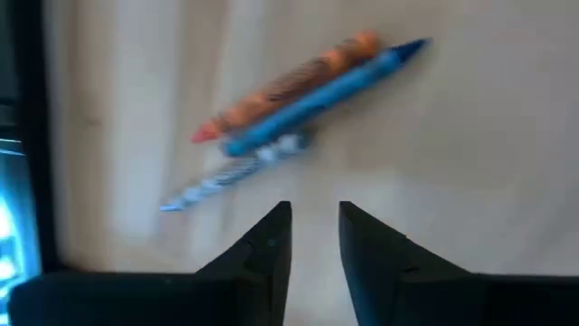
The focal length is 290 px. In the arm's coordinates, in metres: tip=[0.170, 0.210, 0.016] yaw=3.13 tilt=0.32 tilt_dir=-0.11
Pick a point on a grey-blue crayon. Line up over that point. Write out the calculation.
Grey-blue crayon: at (292, 143)
Spot straight below the gripper: (332, 189)
Error right in the picture ≈ -0.017 m
Error up in the picture ≈ 0.022 m
Picture right, in the arm's axes = (cos(yaw), sin(yaw)) = (cos(3.13), sin(3.13)) = (-1.000, 0.012)
Picture up, in the arm's axes = (-sin(yaw), cos(yaw)) = (-0.012, -1.000)
Move = error right * picture right + error up * picture up = -0.017 * (-1.000, 0.012) + 0.022 * (-0.012, -1.000) = (0.017, -0.022) m
Goal = tip + move = (0.170, 0.210) + (0.017, -0.022) = (0.187, 0.188) m
Distance to move = sqrt(0.017^2 + (-0.022)^2) = 0.028 m
Lined up to begin with (within 0.02 m)? 0.028 >= 0.02, so no
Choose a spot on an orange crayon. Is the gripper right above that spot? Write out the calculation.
Orange crayon: at (356, 50)
Spot straight below the gripper: (332, 189)
Error right in the picture ≈ 0.008 m
Error up in the picture ≈ 0.059 m
Picture right, in the arm's axes = (cos(yaw), sin(yaw)) = (cos(3.13), sin(3.13)) = (-1.000, 0.012)
Picture up, in the arm's axes = (-sin(yaw), cos(yaw)) = (-0.012, -1.000)
Move = error right * picture right + error up * picture up = 0.008 * (-1.000, 0.012) + 0.059 * (-0.012, -1.000) = (-0.009, -0.059) m
Goal = tip + move = (0.170, 0.210) + (-0.009, -0.059) = (0.161, 0.151) m
Distance to move = sqrt((-0.009)^2 + (-0.059)^2) = 0.060 m
Lined up (within 0.02 m)? 0.060 >= 0.02, so no
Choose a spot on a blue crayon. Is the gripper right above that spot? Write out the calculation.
Blue crayon: at (391, 59)
Spot straight below the gripper: (332, 189)
Error right in the picture ≈ 0.020 m
Error up in the picture ≈ 0.055 m
Picture right, in the arm's axes = (cos(yaw), sin(yaw)) = (cos(3.13), sin(3.13)) = (-1.000, 0.012)
Picture up, in the arm's axes = (-sin(yaw), cos(yaw)) = (-0.012, -1.000)
Move = error right * picture right + error up * picture up = 0.020 * (-1.000, 0.012) + 0.055 * (-0.012, -1.000) = (-0.021, -0.055) m
Goal = tip + move = (0.170, 0.210) + (-0.021, -0.055) = (0.149, 0.155) m
Distance to move = sqrt((-0.021)^2 + (-0.055)^2) = 0.059 m
Lined up (within 0.02 m)? 0.059 >= 0.02, so no
